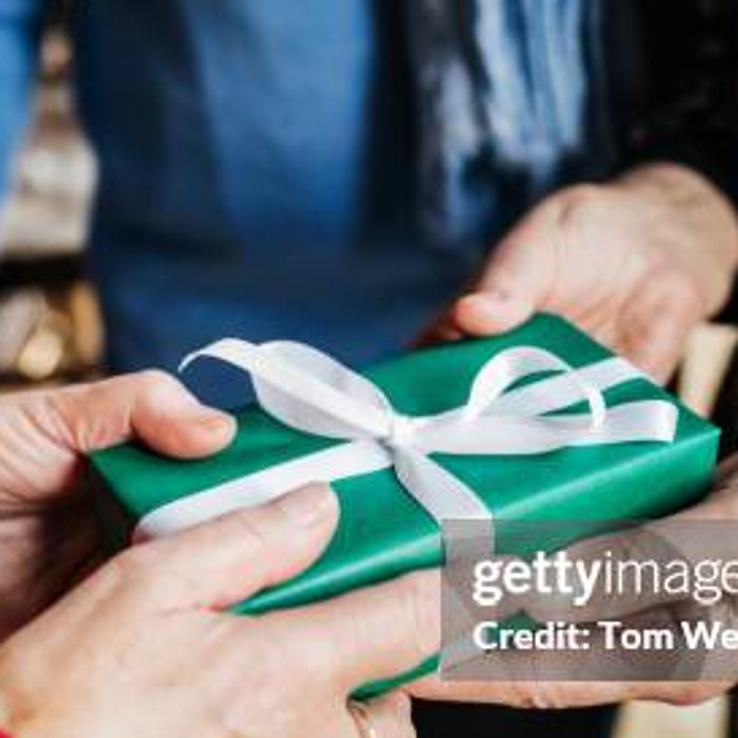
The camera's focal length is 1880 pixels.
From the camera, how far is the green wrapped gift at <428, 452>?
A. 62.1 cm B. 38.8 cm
A.
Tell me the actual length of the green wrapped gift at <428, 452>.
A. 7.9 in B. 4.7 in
A.
